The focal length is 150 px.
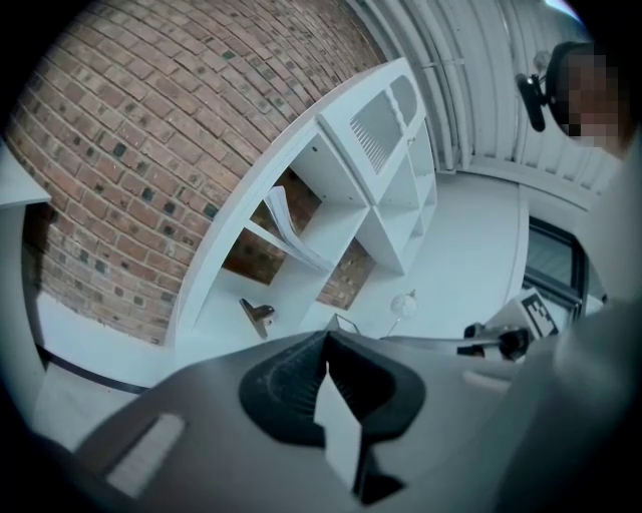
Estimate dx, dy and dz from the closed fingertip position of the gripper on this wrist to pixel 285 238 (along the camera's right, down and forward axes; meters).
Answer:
(-0.089, -0.087, 0.190)

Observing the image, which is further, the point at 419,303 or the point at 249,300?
the point at 419,303

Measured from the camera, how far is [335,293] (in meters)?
1.020

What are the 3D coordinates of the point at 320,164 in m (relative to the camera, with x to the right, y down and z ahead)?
(-0.013, -0.251, 0.381)

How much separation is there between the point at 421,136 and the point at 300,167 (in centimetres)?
73.4

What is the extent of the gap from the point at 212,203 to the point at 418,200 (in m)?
0.950

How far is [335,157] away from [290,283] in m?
0.405

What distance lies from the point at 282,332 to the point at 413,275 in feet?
3.581

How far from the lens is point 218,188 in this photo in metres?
0.423

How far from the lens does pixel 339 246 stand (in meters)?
0.453

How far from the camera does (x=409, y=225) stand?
785mm

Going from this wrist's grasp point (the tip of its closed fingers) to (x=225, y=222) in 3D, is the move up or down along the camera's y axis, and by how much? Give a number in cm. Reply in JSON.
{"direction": "up", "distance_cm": 11.0}

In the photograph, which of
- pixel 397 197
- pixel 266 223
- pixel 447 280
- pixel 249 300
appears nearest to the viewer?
pixel 249 300

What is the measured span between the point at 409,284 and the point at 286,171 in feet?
3.746

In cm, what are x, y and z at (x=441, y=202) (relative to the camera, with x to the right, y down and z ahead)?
(115.7, -52.5, 124.1)

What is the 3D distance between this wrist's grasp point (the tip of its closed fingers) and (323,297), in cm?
87.1

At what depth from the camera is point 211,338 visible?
0.245 m

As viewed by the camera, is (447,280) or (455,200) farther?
(455,200)

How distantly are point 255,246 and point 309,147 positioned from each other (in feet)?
1.353

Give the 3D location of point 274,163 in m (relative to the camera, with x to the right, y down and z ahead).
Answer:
(-0.093, -0.168, 0.244)

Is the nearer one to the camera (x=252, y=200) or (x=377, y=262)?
(x=252, y=200)

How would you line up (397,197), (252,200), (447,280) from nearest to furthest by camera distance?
(252,200)
(397,197)
(447,280)

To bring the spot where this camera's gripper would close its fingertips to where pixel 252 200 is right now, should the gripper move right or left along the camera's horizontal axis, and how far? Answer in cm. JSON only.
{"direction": "left", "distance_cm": 13.6}

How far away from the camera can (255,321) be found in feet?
1.273

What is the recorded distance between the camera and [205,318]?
27.6cm

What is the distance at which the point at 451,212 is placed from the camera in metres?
1.148

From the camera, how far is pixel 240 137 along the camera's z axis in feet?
1.311
